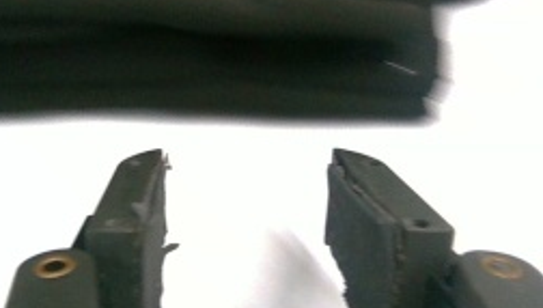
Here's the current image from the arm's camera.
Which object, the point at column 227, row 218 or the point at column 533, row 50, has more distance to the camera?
the point at column 533, row 50
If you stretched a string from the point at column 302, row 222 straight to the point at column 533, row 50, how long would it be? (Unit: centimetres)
11.7cm
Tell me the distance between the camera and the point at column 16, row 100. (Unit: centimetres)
14.2cm
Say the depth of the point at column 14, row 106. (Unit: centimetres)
14.2cm
